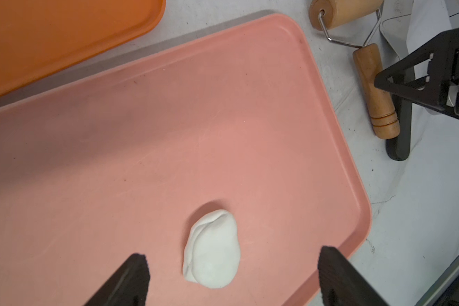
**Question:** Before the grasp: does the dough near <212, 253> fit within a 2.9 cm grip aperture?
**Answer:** no

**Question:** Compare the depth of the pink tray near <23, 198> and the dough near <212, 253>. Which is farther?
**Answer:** the dough

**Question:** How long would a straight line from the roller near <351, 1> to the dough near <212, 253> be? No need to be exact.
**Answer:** 29 cm

